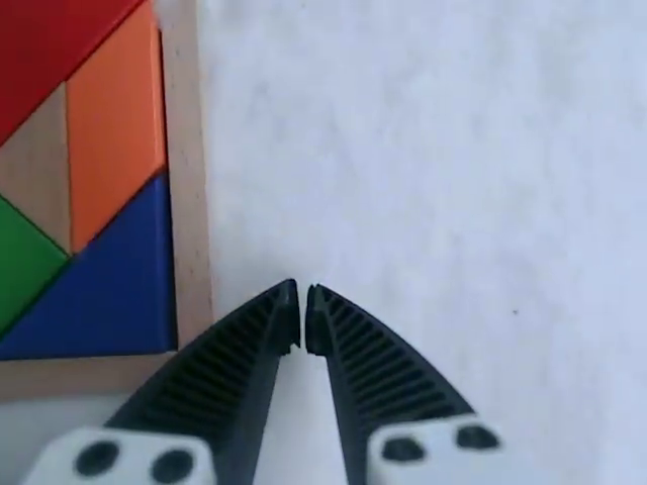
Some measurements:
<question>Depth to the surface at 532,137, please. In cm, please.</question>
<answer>13.5 centimeters from the camera.</answer>
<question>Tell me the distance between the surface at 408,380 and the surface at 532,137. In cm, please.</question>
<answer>roughly 8.5 centimeters</answer>
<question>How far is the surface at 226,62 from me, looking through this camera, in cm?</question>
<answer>Its depth is about 13.5 centimeters.</answer>
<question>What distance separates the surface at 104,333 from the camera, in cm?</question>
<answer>12.4 centimeters or so.</answer>
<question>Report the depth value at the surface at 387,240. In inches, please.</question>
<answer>5.2 inches from the camera.</answer>
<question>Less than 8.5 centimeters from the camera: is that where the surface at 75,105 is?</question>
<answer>Nope.</answer>
